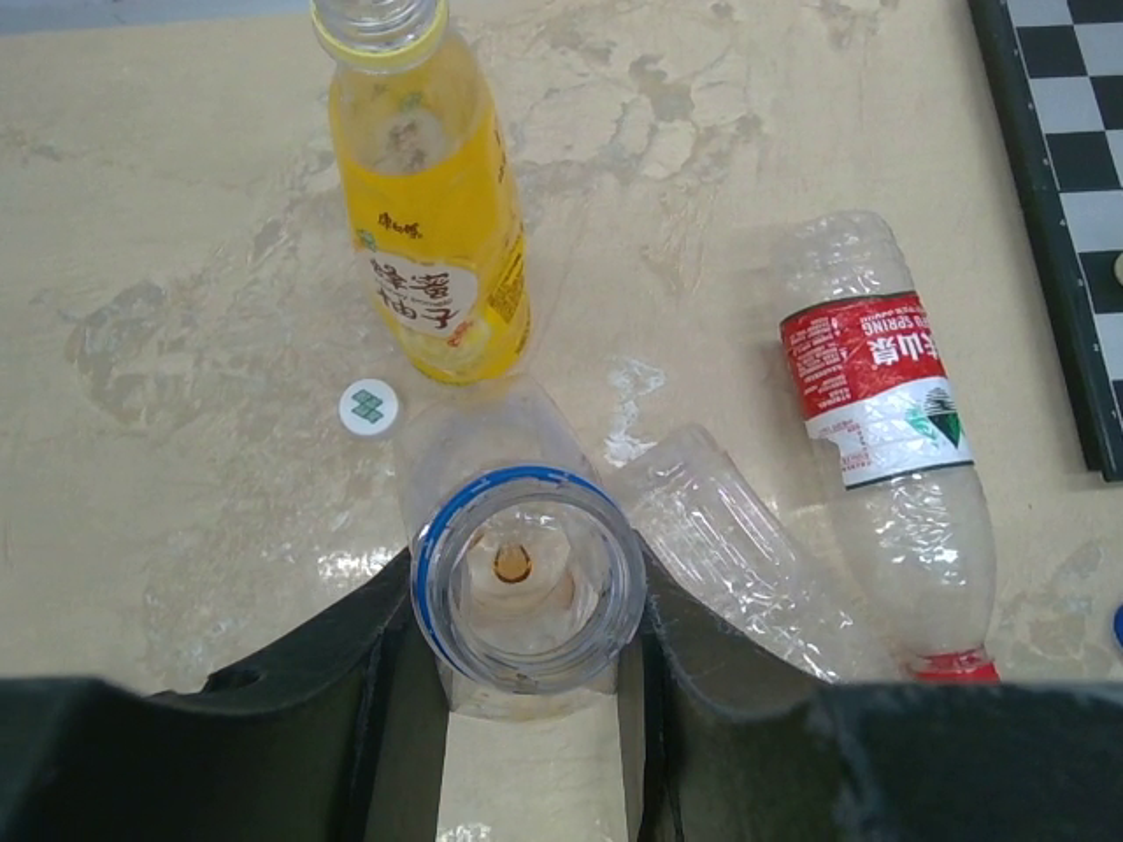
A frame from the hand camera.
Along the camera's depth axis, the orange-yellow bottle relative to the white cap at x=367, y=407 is closer.
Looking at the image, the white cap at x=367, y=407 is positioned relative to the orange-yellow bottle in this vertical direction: down.
